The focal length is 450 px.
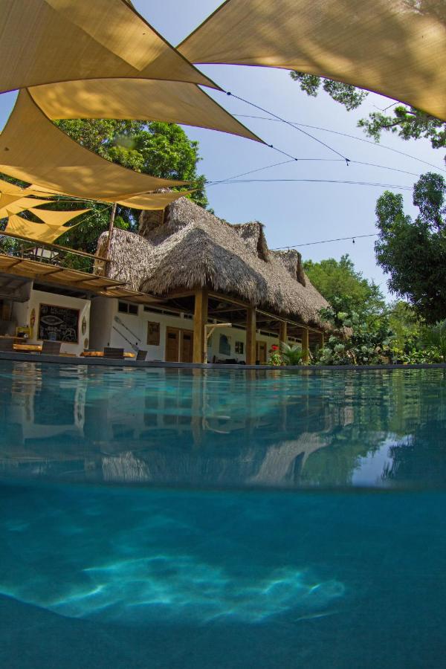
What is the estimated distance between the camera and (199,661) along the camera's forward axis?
0.96 metres

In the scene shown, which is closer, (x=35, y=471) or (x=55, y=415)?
(x=35, y=471)

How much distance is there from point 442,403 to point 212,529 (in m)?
2.96

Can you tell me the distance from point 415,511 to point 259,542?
54cm

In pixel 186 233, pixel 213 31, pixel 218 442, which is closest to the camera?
pixel 218 442

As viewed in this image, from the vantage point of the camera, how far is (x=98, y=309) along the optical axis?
14.0 metres

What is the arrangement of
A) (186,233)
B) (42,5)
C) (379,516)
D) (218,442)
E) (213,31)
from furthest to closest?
1. (186,233)
2. (213,31)
3. (42,5)
4. (218,442)
5. (379,516)

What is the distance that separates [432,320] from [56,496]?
16171 mm

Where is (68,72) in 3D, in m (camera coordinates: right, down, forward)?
(-1.69, -2.85, 4.92)

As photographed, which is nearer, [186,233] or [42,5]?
[42,5]

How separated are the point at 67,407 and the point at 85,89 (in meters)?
5.29

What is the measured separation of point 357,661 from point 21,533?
3.43 ft

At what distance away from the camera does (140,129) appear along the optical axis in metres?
21.8

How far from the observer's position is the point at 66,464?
1660 millimetres

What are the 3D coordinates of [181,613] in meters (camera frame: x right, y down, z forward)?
(-0.10, 0.69, 1.12)

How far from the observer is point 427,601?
1.14 m

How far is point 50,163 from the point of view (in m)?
7.30

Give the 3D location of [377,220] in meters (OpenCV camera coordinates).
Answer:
(5.83, -4.29, 17.02)

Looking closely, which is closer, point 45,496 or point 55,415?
point 45,496

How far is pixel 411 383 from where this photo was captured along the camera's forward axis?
5.52 meters

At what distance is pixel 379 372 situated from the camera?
7.96m

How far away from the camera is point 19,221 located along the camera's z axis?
13.6m

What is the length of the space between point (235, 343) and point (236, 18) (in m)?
14.4
